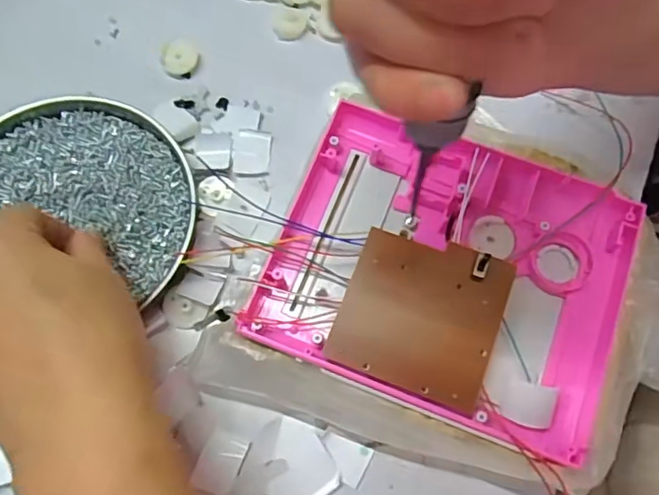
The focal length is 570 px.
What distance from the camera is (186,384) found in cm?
29.5

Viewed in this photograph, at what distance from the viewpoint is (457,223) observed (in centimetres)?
29.0

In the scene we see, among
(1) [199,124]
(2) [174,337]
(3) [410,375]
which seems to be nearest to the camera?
(3) [410,375]

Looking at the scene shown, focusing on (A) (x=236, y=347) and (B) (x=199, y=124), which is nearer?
(A) (x=236, y=347)

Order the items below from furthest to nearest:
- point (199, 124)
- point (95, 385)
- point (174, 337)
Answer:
point (199, 124), point (174, 337), point (95, 385)

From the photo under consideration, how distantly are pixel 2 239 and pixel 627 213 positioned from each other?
28.3cm

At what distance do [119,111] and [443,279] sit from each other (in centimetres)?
20.4

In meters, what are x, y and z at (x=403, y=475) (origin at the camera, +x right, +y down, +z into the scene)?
(0.037, 0.113, 0.283)

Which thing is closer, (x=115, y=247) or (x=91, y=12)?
(x=115, y=247)

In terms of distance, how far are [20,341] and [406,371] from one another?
15.8 cm

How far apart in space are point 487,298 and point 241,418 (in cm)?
13.6

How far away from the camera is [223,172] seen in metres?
0.33

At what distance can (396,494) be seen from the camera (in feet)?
0.92

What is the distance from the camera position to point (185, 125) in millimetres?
341

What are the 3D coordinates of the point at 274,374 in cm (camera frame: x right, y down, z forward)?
(-2.6, 5.9, 26.7)

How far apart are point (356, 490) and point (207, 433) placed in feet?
0.26

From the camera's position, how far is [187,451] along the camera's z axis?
0.936 feet

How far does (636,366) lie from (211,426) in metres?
0.21

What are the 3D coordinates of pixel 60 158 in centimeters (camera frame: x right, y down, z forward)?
(-14.8, -4.9, 31.4)

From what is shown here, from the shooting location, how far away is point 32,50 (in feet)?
1.17

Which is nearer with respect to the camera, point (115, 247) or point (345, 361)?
point (345, 361)

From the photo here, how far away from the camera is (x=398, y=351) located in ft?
0.86

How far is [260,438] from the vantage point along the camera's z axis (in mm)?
287
